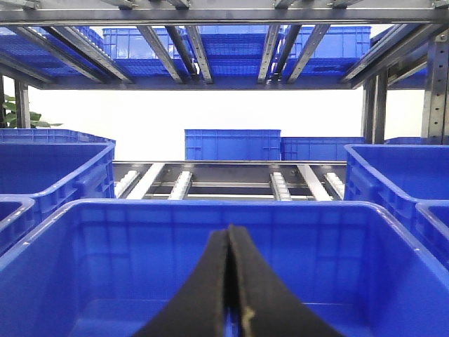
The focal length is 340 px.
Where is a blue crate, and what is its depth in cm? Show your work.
Position in the image: (205, 144)
Opposite edges: (185, 144), (280, 145)
Size in the image = sqrt((280 - 185)**2 + (145 - 144)**2) = 95 px
Actual size ~ 36.8 cm
Distance = focal length * actual size / size in the image = 340 * 36.8 / 95 = 131.7 cm
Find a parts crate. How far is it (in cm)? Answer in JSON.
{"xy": [31, 170], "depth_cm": 80.3}
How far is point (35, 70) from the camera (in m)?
1.77
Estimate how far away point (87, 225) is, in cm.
47.5
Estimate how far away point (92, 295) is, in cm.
50.1
